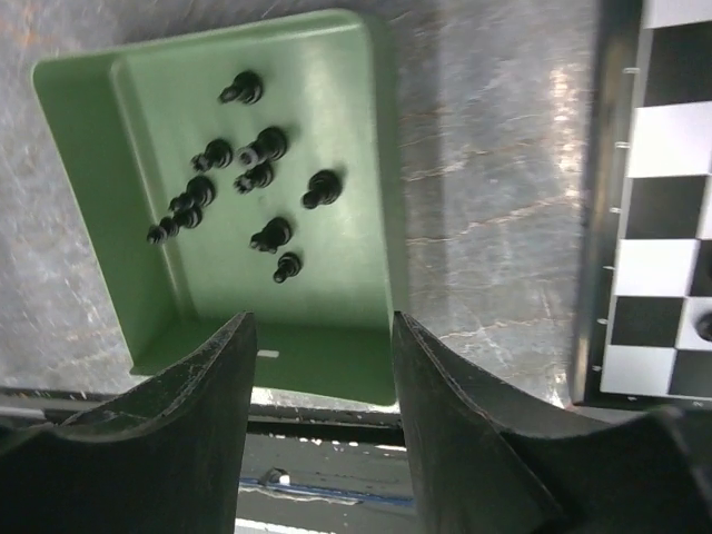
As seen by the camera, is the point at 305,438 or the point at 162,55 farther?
the point at 305,438

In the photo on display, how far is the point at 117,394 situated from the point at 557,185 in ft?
1.347

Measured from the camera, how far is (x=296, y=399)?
37.7 cm

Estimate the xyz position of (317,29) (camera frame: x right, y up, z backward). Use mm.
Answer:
(-20, 124, -249)

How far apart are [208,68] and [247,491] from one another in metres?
0.364

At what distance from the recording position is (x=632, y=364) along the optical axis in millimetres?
272

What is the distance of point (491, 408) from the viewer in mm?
77

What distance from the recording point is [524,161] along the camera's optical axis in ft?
0.835

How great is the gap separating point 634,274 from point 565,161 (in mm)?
67

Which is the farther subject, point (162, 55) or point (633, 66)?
point (162, 55)

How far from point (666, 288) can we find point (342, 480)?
284 millimetres

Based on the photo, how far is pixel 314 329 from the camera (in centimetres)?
33.4

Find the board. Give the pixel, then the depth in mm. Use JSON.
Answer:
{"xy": [661, 146], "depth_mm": 220}

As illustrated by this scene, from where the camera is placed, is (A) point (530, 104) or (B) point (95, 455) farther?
(A) point (530, 104)

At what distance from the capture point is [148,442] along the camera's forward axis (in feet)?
0.193

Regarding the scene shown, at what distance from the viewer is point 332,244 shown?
30.5 cm

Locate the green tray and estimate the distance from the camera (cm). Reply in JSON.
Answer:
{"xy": [82, 124], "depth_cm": 26.9}

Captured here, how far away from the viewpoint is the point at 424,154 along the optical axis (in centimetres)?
26.6

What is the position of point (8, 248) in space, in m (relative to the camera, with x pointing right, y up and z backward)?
(-0.295, 0.016, -0.388)
